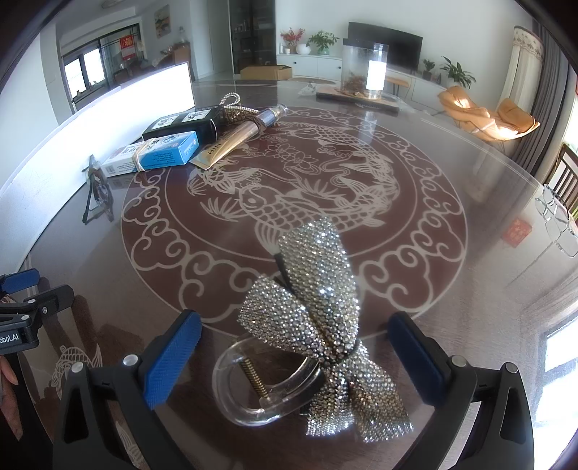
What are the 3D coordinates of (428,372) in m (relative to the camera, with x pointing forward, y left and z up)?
(0.060, -0.050, -0.045)

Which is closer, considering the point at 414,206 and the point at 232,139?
the point at 414,206

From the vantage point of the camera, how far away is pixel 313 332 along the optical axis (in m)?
0.07

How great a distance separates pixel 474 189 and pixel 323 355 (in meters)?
0.27

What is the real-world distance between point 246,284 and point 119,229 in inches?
5.53

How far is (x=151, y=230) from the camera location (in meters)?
0.16

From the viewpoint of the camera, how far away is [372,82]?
302 mm

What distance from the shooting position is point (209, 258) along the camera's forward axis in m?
0.14

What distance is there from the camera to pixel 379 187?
18.4 cm

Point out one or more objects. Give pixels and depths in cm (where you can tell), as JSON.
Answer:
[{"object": "rhinestone bow hair clip", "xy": [318, 325], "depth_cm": 7.3}, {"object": "black box", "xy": [180, 121], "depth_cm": 21.4}, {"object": "pearl string", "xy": [231, 99]}, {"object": "clear jar", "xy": [363, 72]}]

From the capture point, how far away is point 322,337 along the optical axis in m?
0.07

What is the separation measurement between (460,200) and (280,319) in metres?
0.22

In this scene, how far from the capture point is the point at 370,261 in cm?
13.8

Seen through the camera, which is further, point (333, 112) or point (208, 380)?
point (333, 112)

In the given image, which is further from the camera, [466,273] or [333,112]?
[333,112]

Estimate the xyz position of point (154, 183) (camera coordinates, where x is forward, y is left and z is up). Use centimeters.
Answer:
(19.4, 14.5, 6.8)

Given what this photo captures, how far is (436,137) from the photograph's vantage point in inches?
10.76

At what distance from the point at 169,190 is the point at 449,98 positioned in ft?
7.08
